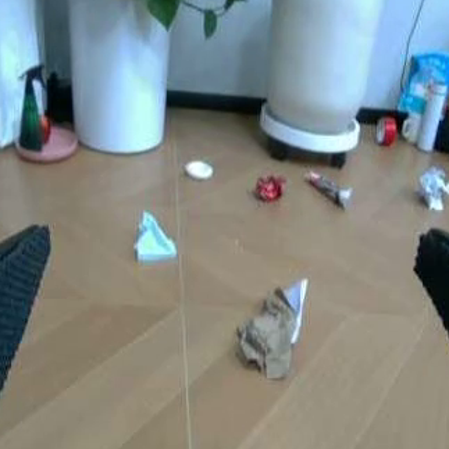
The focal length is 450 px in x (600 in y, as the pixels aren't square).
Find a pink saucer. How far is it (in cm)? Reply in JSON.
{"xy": [59, 148], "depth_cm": 160.5}
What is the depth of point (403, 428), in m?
0.81
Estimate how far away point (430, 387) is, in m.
0.90
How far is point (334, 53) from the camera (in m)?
1.53
